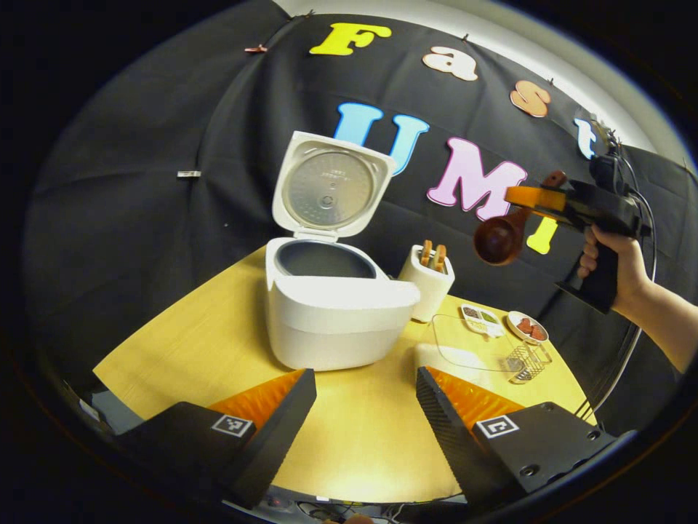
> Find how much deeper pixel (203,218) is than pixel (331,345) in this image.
47.6 cm.
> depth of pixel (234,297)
48.4 cm.
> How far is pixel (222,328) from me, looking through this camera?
38.3 cm.
